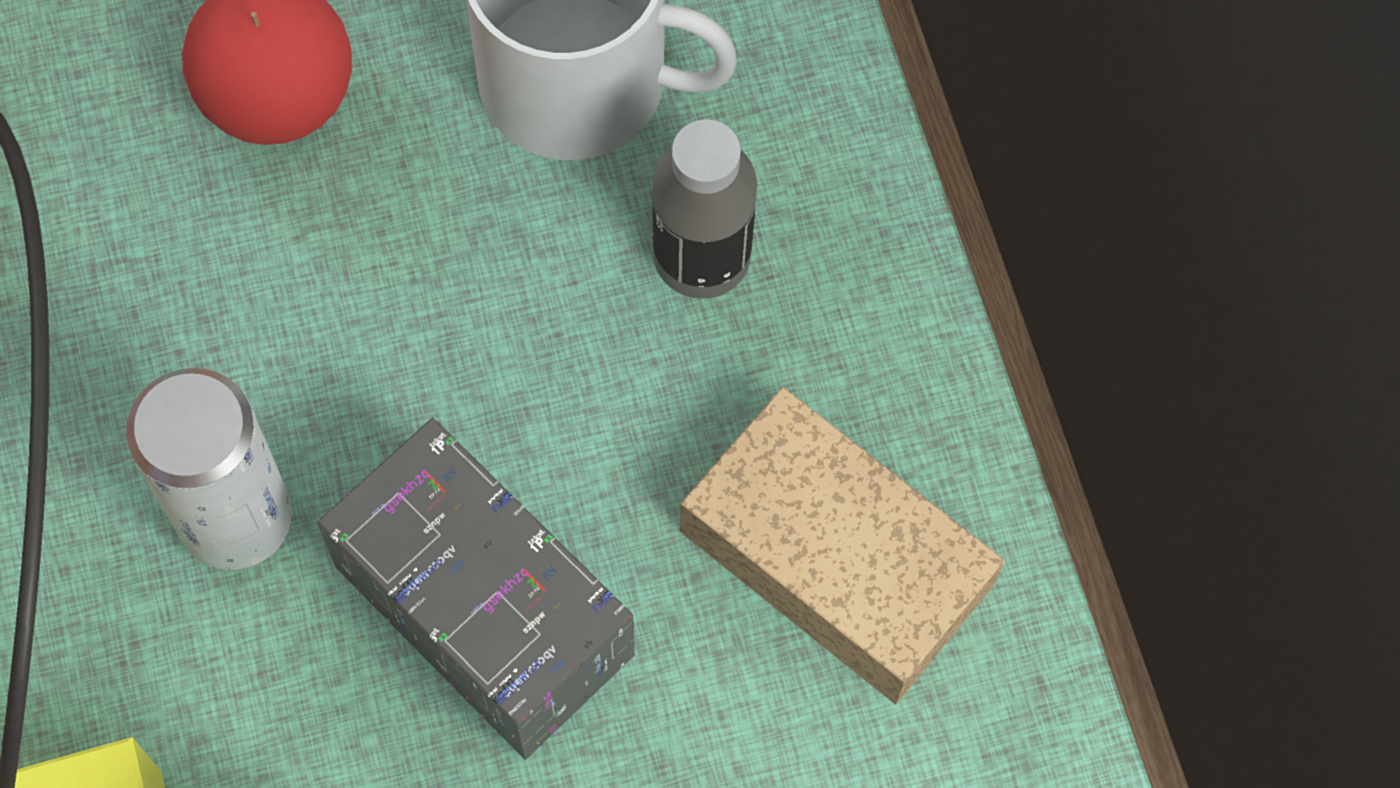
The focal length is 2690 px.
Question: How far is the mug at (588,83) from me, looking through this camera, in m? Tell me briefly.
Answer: 1.23 m from the camera.

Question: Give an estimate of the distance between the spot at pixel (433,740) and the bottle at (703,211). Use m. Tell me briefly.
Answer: Roughly 0.27 m.

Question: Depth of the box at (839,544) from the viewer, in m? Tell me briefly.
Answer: It's about 1.20 m away.

